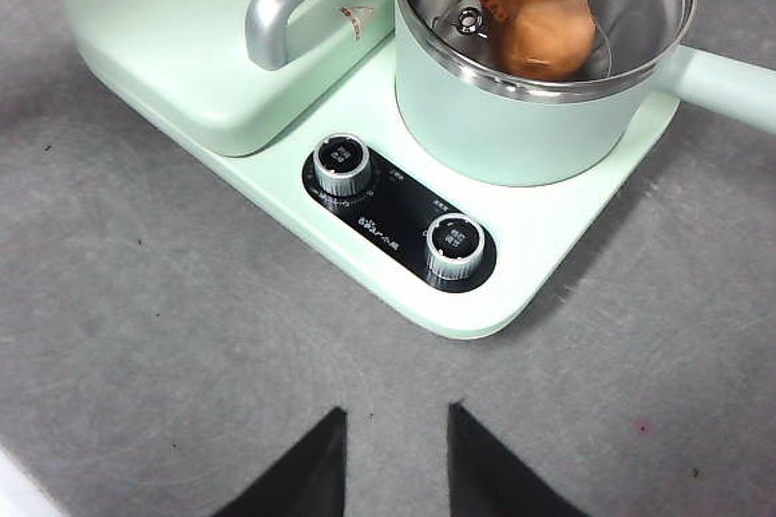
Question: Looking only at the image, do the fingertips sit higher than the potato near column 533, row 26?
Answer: No.

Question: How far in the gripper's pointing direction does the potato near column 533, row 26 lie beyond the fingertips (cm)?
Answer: Around 24.5 centimeters forward.

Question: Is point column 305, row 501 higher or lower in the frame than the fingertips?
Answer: In the frame, point column 305, row 501 appears lower than the fingertips.

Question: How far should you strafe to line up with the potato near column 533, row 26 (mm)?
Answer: Just about 73 millimeters to the right.

